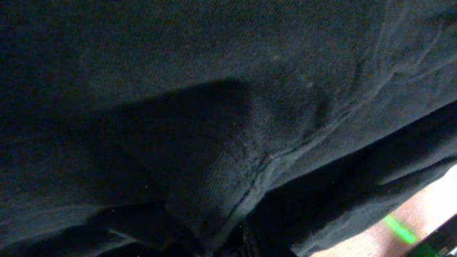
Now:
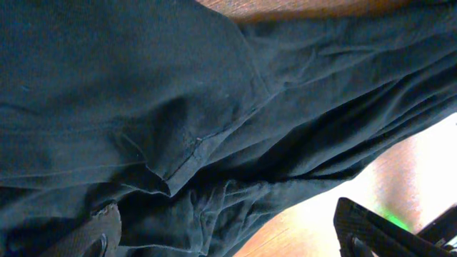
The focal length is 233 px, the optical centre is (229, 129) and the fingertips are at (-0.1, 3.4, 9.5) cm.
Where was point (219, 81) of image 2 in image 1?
[310, 56]
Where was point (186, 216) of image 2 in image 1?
out of view
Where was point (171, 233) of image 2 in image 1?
out of view
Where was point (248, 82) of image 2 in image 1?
[355, 65]
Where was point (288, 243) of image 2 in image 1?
out of view
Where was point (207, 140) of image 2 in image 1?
[278, 159]
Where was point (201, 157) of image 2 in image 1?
[261, 189]
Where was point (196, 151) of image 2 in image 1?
[258, 179]
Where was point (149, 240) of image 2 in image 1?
out of view
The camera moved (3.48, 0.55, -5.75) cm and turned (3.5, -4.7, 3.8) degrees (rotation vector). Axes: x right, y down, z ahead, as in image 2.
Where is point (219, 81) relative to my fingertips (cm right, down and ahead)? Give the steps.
Match in image 1: (310, 56)
Lens distortion: small
Without the rotation = (310, 56) rotated by (-3.5, 4.7, -3.8) degrees = (326, 63)
Parallax in x = 326 - 219 = 107 px
Pixels from centre = 326 - 229 = 97 px
Depth = (focal length × move right - pixels from centre × move ahead) / parallax = (233 × 3.48 - 97 × (-5.75)) / 107 = (810.84 - (-557.75)) / 107 = 1368.59 / 107 = 12.8 cm
Right of the camera = (x - centre x) × depth / focal length = (219 - 229) × 12.8 / 233 = -0.5 cm
Down from the camera = (y - centre y) × depth / focal length = (81 - 129) × 12.8 / 233 = -2.6 cm
From the fingertips = (right, down, depth) - fingertips = (-0.5, -2.6, 12.8) - (-0.1, 3.4, 9.5) = (-0.4, -6.0, 3.3) cm
If I closed now, would that point be between the fingertips? no
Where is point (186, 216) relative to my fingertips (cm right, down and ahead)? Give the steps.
Match in image 1: out of view, so can't triangulate
Depth by eye ≈ 14.8 cm
Right of the camera = (x - centre x) × depth / focal length = (186 - 229) × 14.8 / 233 = -2.7 cm
Down from the camera = (y - centre y) × depth / focal length = (216 - 129) × 14.8 / 233 = 5.5 cm
From the fingertips = (right, down, depth) - fingertips = (-2.7, 5.5, 14.8) - (-0.1, 3.4, 9.5) = (-2.6, 2.1, 5.3) cm
If I closed now, would that point be between the fingertips? no
